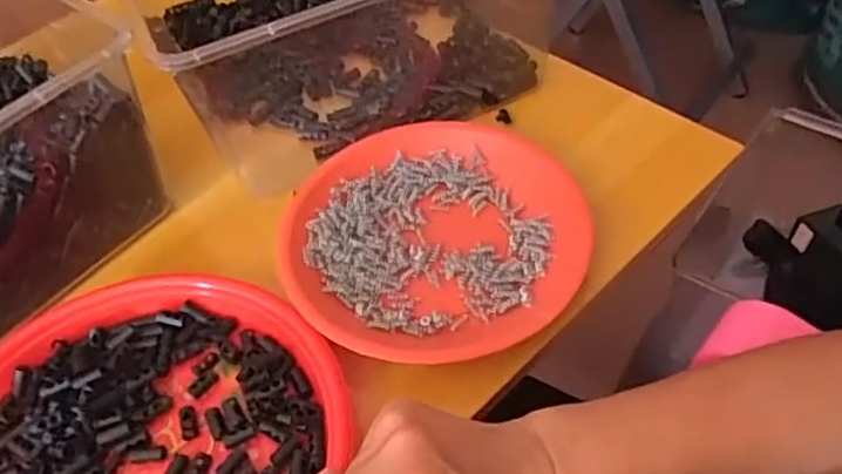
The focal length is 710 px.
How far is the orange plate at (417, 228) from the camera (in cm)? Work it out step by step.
Edge pixels: (278, 242), (593, 242)
Actual size ≈ 21.1 cm
Size in pixels = 593 - 278 = 315 px
Distance from the camera = focal length · actual size / size in pixels = 710 · 21.1 / 315 = 47.6 cm
